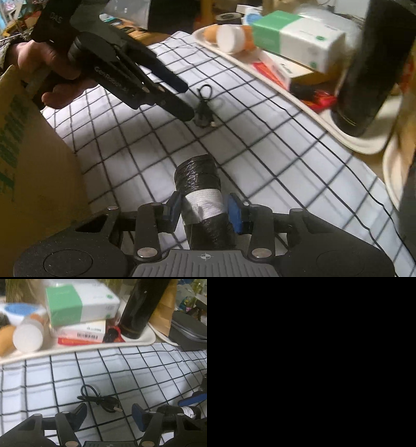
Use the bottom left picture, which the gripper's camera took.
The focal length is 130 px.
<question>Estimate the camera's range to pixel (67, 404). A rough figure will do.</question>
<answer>Looks like 17 cm.</answer>
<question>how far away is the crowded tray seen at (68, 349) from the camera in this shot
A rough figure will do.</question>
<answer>That's 23 cm.</answer>
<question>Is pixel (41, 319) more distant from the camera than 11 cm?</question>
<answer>Yes</answer>
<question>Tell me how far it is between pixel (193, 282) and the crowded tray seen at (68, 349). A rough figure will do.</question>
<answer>Straight line: 65 cm.</answer>
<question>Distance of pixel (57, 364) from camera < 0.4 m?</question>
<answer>Yes</answer>
